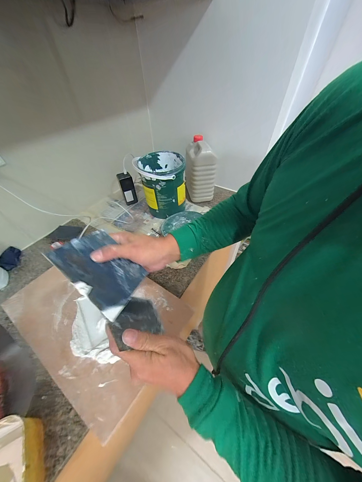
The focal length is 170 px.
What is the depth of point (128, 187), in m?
0.73
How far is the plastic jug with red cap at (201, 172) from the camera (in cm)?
78.1
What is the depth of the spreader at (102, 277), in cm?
28.6
